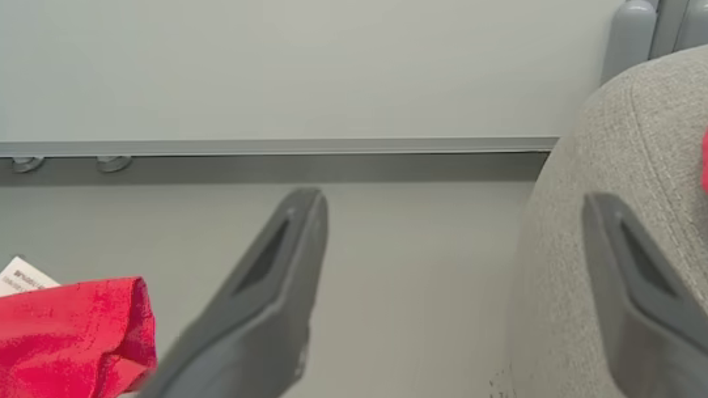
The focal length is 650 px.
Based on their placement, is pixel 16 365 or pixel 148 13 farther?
pixel 148 13

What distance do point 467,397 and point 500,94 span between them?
0.289m

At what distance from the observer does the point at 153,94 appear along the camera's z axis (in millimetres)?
660

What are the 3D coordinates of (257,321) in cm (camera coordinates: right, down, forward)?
(-1.2, 1.5, 8.4)

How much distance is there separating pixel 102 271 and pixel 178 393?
0.650 metres

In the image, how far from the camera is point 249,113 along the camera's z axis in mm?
668

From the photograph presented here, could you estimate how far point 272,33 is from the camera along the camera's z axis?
0.601m

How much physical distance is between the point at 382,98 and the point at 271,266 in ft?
1.839

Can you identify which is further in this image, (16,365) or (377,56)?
(377,56)

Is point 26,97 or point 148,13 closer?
point 148,13

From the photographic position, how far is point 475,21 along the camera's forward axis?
57.6 cm

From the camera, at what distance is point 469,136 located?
666mm

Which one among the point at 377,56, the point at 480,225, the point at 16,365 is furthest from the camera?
the point at 480,225

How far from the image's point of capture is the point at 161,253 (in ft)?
2.268

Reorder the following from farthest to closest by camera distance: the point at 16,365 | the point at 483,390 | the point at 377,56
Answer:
the point at 377,56, the point at 483,390, the point at 16,365

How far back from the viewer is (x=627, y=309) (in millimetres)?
82

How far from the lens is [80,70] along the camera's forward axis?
0.644 m

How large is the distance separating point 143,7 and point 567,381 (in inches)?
19.50

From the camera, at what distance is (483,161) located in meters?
0.755

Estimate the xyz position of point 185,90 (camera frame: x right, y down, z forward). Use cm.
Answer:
(-16.6, -10.8, 65.3)

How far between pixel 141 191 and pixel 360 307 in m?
0.309

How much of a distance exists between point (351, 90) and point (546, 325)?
1.259 ft

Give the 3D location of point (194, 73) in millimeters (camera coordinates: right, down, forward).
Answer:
(-154, -122, 638)
